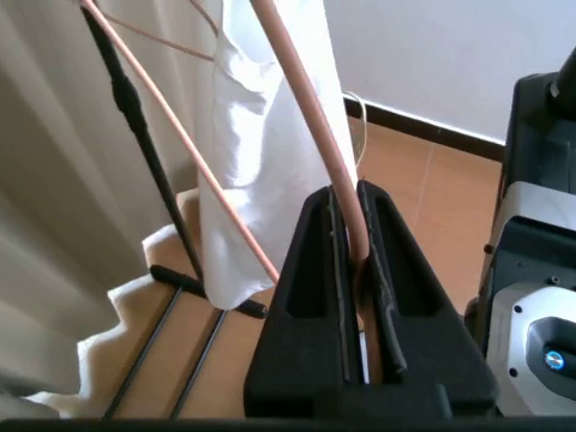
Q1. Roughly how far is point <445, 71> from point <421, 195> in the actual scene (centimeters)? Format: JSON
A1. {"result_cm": 47}

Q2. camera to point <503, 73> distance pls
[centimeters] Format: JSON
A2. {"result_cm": 133}

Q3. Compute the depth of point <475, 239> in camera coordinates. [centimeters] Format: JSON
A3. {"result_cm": 141}

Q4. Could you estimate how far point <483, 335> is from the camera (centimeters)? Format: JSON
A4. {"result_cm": 36}

